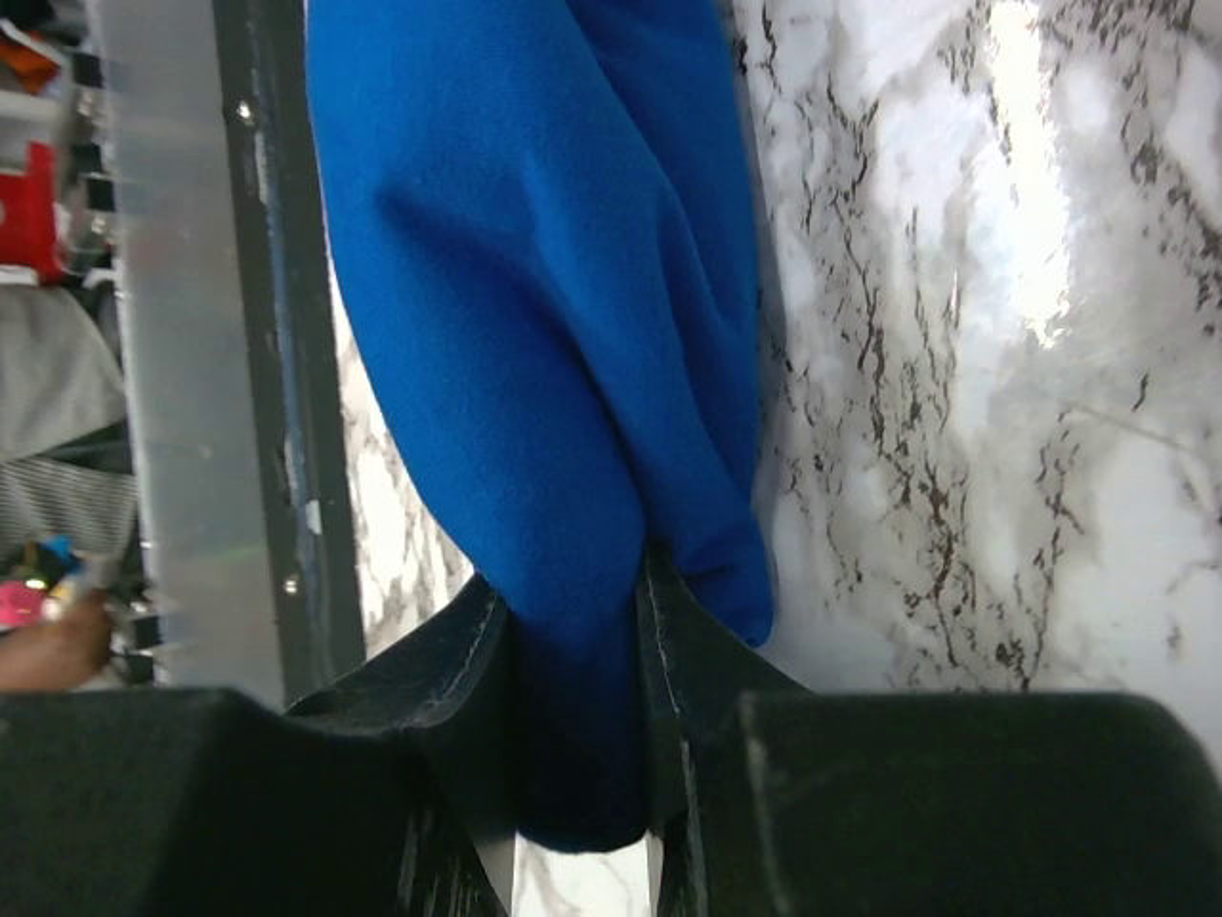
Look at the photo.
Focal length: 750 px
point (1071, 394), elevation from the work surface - 0 cm
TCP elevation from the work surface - 3 cm
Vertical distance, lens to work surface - 12 cm
